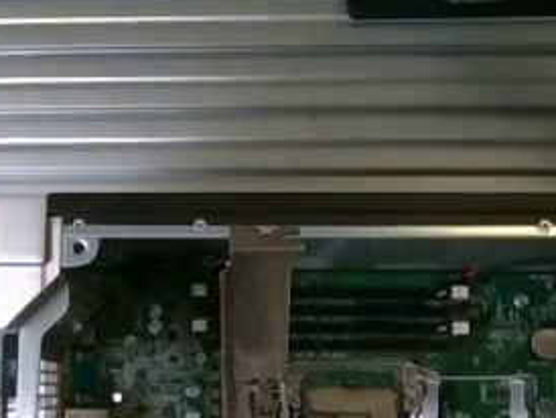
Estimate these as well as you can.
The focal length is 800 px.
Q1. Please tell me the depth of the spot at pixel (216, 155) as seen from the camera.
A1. 50.9 cm

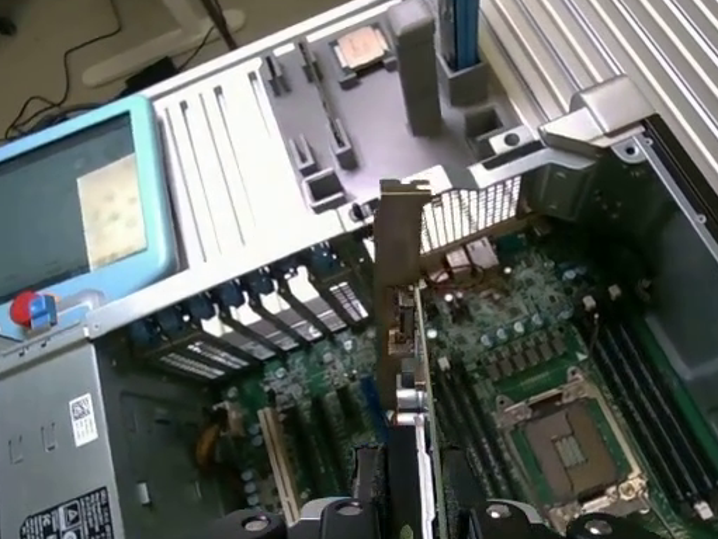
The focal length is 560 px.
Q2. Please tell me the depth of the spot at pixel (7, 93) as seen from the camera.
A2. 188.1 cm

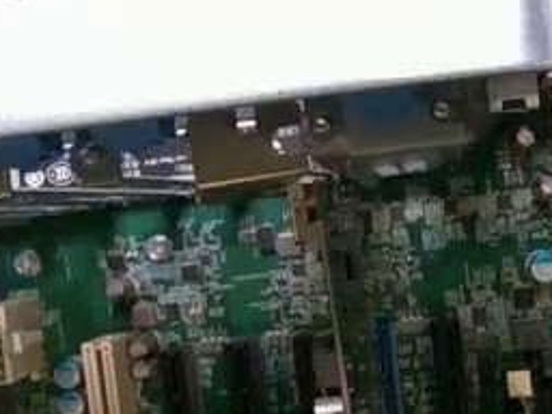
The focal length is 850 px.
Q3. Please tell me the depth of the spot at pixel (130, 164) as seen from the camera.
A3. 15.6 cm

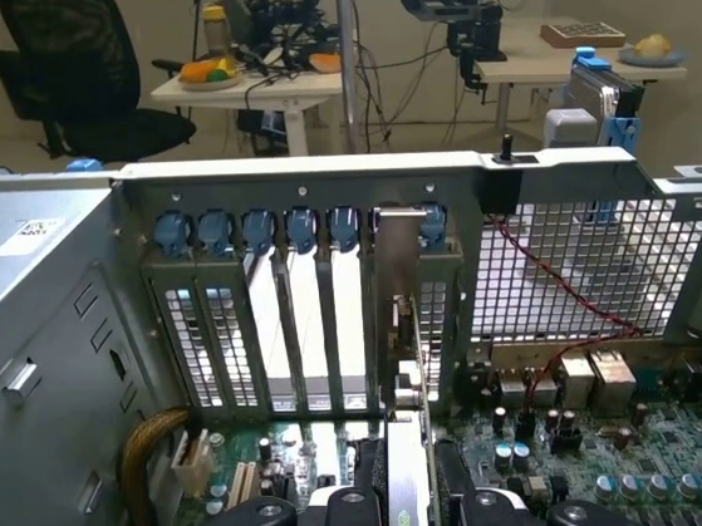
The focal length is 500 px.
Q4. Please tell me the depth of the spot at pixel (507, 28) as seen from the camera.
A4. 233.9 cm

